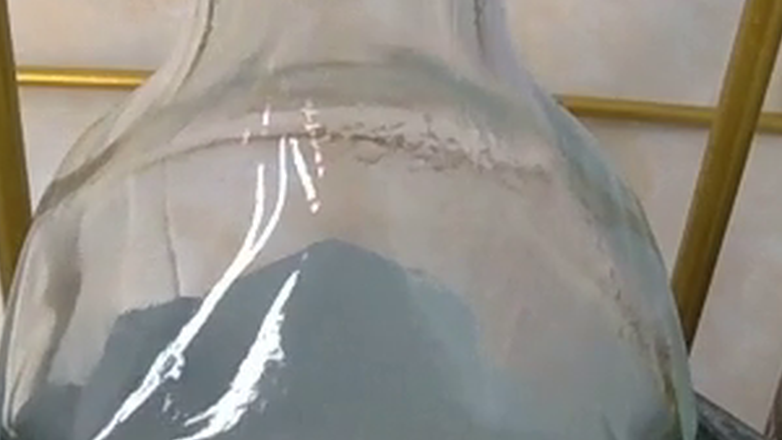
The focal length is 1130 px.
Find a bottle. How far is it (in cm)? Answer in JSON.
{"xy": [342, 412], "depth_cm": 9.6}
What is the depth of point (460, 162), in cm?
9.9
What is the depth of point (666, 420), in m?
0.11
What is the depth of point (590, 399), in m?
0.10
